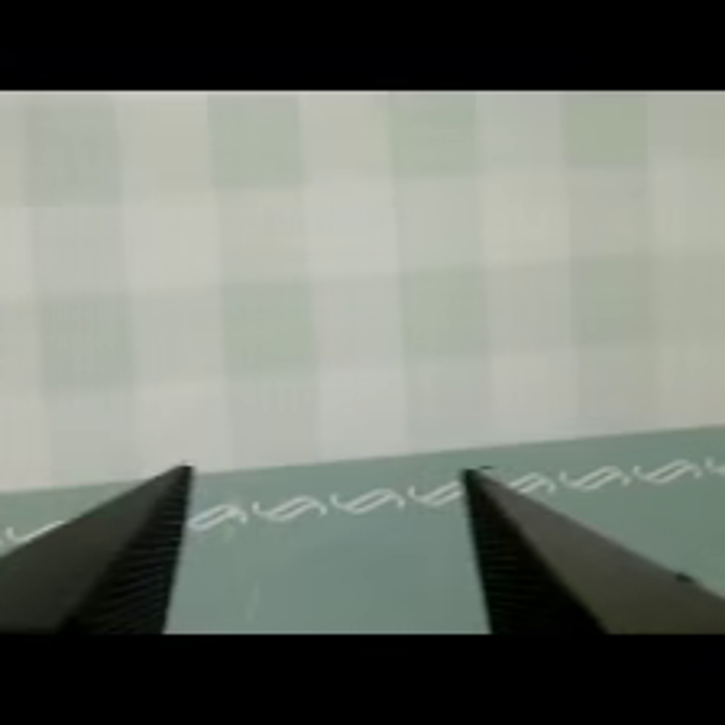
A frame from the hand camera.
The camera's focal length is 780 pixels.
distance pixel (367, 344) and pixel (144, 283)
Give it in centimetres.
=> That's roughly 9.8 cm.
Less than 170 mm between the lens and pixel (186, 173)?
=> no
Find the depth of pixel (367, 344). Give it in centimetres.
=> 33.6 cm or so.
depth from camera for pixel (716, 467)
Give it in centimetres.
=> It's 35.3 cm away.
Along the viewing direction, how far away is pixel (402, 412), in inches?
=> That's 13.4 in.
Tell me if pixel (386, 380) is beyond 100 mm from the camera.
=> yes
